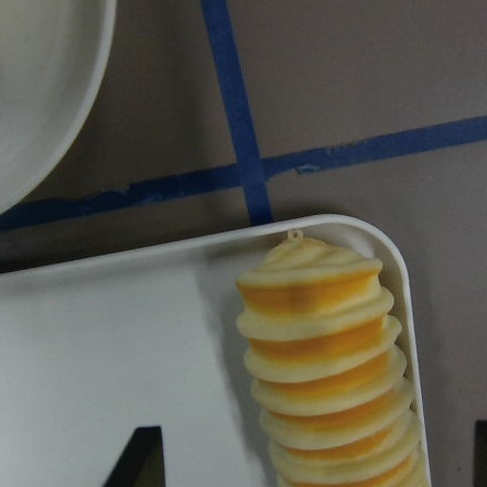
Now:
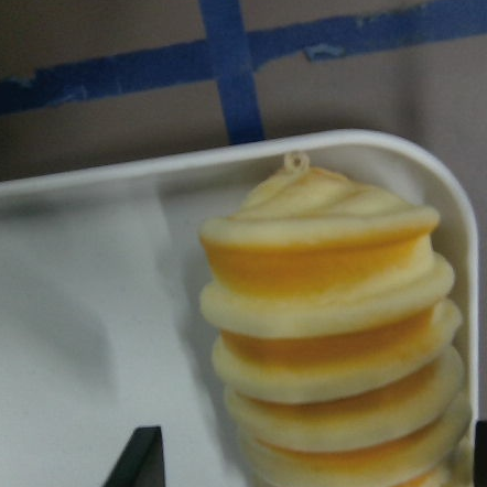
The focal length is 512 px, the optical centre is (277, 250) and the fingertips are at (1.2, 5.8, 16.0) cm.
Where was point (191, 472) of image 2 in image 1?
[221, 460]
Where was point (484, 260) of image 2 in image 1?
[415, 291]
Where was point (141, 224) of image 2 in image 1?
[193, 278]
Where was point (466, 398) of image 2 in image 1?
[410, 382]
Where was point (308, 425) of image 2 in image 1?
[308, 397]
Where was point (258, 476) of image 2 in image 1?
[276, 444]
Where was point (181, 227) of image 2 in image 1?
[219, 279]
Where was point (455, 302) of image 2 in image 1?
[397, 317]
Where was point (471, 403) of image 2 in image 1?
[415, 388]
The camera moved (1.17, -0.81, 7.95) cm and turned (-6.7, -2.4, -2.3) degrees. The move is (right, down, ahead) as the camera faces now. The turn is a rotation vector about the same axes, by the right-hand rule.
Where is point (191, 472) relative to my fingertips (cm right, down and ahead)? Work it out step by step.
Match in image 1: (221, 460)
Lens distortion: small
With the camera's turn undone = (221, 460) rotated by (6.7, 2.4, 2.3) degrees = (238, 390)
Shift in y = 390 - 472 = -82 px
Pixels from centre = 390 - 250 = 140 px
Depth = (focal length × move down - pixels from centre × move ahead) / shift = (512 × (-0.81) - 140 × 7.95) / (-82) = (-414.72 - 1113) / (-82) = -1527.72 / (-82) = 18.6 cm
Right of the camera = (x - centre x) × depth / focal length = (191 - 277) × 18.6 / 512 = -3.1 cm
Down from the camera = (y - centre y) × depth / focal length = (472 - 250) × 18.6 / 512 = 8.1 cm
Offset = (right, down, depth) - fingertips = (-3.1, 8.1, 18.6) - (1.2, 5.8, 16.0) = (-4.3, 2.3, 2.6) cm
If I closed now, would that point be between the fingertips? no
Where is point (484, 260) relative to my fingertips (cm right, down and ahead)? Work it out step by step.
Match in image 1: (415, 291)
Lens distortion: small
With the camera's turn undone = (415, 291) rotated by (6.7, 2.4, 2.3) degrees = (437, 237)
Shift in x = 437 - 484 = -47 px
Pixels from centre = 437 - 277 = 160 px
Depth = (focal length × move right - pixels from centre × move ahead) / shift = (512 × 1.17 - 160 × 7.95) / (-47) = (599.04 - 1272) / (-47) = -672.96 / (-47) = 14.3 cm
Right of the camera = (x - centre x) × depth / focal length = (484 - 277) × 14.3 / 512 = 5.8 cm
Down from the camera = (y - centre y) × depth / focal length = (260 - 250) × 14.3 / 512 = 0.3 cm
Offset = (right, down, depth) - fingertips = (5.8, 0.3, 14.3) - (1.2, 5.8, 16.0) = (4.6, -5.5, -1.7) cm
If I closed now, would that point be between the fingertips? no
